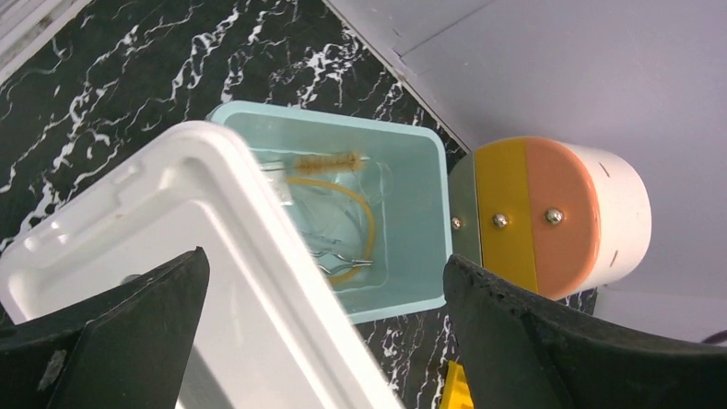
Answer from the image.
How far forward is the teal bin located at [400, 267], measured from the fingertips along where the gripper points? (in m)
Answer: around 0.202 m
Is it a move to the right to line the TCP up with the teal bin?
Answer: yes
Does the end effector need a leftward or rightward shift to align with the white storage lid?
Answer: left
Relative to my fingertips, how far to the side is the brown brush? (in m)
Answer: 0.018 m left
